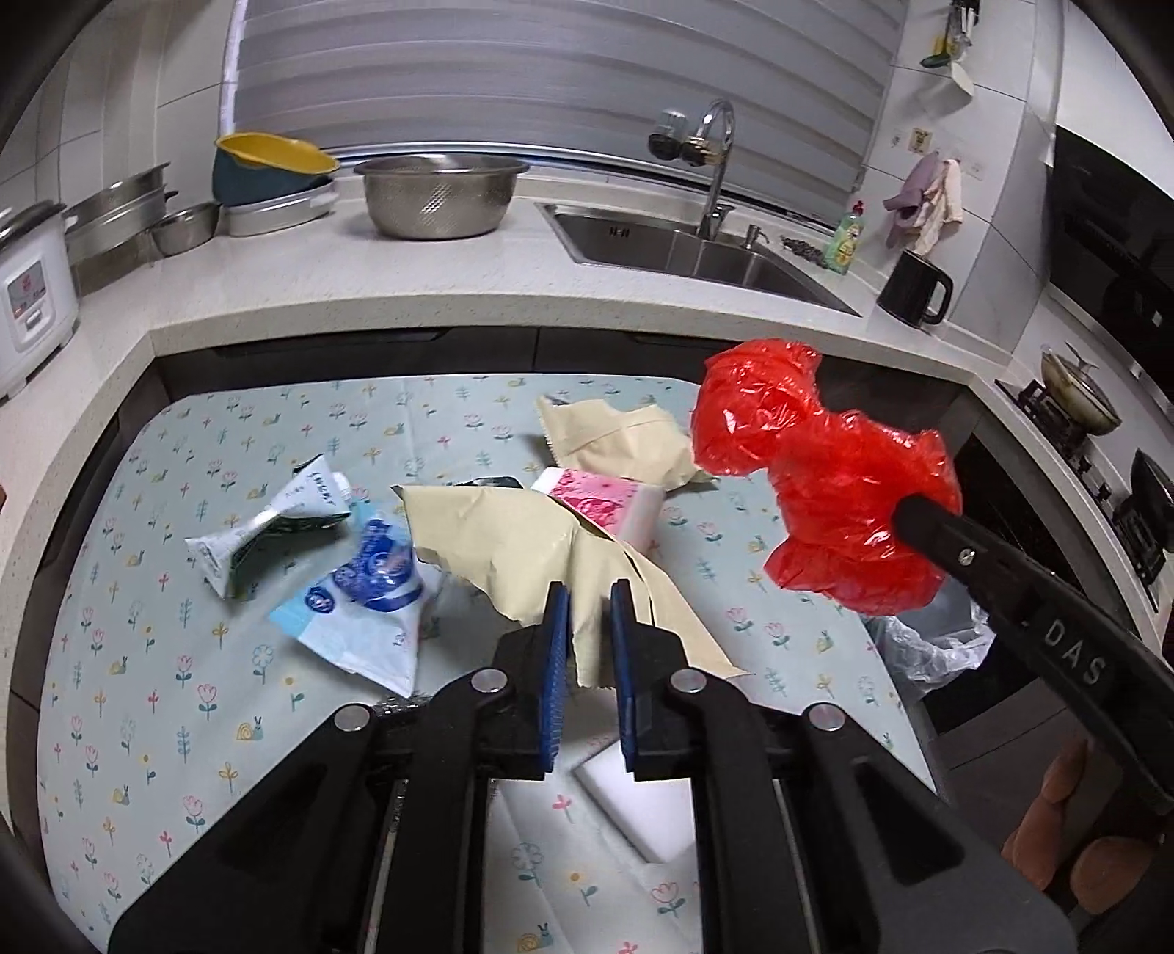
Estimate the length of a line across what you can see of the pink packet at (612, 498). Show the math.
Physical size: about 7.8 cm
Edge pixels: (560, 468), (655, 524)
Size in pixels = sqrt((655 - 560)^2 + (524 - 468)^2) = 110 px
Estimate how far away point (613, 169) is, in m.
0.889
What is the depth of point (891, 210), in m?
0.833
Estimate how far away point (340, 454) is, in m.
0.340
